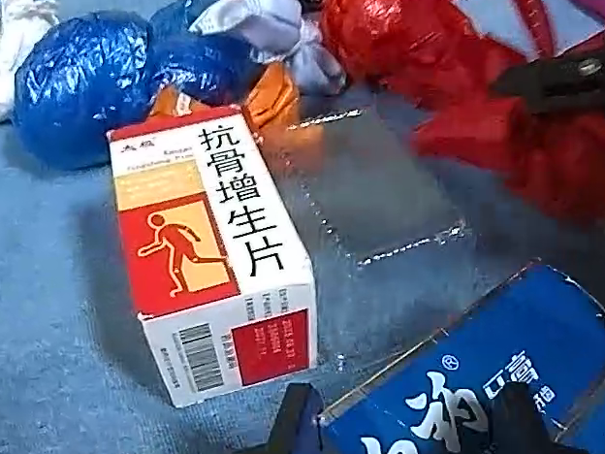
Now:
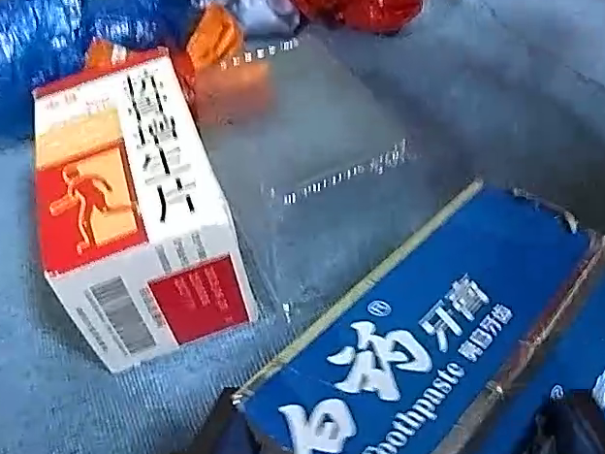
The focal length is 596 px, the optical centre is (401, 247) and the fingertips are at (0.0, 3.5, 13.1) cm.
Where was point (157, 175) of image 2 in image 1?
[244, 231]
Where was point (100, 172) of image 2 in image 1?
[186, 221]
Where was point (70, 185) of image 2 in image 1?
[156, 231]
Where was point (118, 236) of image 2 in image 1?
[211, 286]
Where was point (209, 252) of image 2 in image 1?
[291, 307]
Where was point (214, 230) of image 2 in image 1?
[300, 288]
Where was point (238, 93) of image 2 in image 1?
[298, 153]
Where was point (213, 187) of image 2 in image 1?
[299, 249]
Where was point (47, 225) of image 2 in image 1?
[135, 268]
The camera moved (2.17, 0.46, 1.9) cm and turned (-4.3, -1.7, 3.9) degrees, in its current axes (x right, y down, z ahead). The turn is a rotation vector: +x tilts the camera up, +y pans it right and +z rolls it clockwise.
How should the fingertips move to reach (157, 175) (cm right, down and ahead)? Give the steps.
Match in image 1: (244, 231)
Lens distortion: too large to triangulate
Estimated depth ≈ 13.6 cm
Right of the camera ≈ -5.9 cm
Down from the camera ≈ -1.8 cm
Offset = (right, down, depth) - fingertips = (-5.9, -1.8, 13.6) - (0.0, 3.5, 13.1) = (-5.9, -5.3, 0.5) cm
If I closed now, would that point be between the fingertips? no
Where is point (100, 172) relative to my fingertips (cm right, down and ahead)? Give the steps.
Match in image 1: (186, 221)
Lens distortion: too large to triangulate
Estimated depth ≈ 13.6 cm
Right of the camera ≈ -7.6 cm
Down from the camera ≈ -1.9 cm
Offset = (right, down, depth) - fingertips = (-7.6, -1.9, 13.6) - (0.0, 3.5, 13.1) = (-7.6, -5.4, 0.5) cm
If I closed now, would that point be between the fingertips? no
